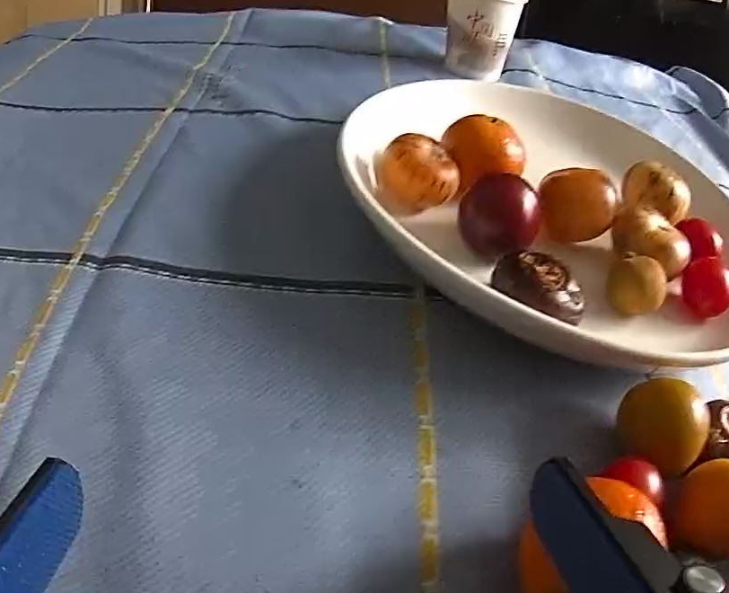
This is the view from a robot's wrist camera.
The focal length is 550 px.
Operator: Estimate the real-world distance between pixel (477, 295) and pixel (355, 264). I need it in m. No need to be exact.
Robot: It's about 0.07 m.
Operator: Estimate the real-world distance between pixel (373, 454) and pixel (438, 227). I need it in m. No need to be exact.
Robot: It's about 0.13 m.
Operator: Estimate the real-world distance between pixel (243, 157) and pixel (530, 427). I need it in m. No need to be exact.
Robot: It's about 0.22 m.
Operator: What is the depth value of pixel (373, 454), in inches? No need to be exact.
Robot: Looks like 7 in.
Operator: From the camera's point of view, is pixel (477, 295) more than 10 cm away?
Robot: Yes.
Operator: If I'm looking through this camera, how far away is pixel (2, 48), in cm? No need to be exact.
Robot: The camera is 43 cm from pixel (2, 48).
